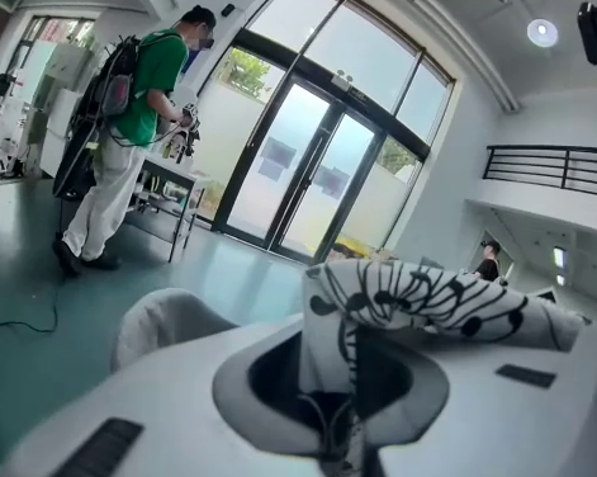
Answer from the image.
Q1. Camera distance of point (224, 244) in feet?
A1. Roughly 7.8 ft from the viewpoint.

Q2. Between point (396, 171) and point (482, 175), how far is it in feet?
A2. It comes to 6.6 ft.

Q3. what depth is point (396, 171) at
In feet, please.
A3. Around 8.9 ft.

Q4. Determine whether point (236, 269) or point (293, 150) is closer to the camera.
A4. Point (236, 269) is in front.

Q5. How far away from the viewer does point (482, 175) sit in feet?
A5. I'd say 8.6 ft.

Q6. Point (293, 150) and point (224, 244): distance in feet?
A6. About 4.9 ft, straight-line.

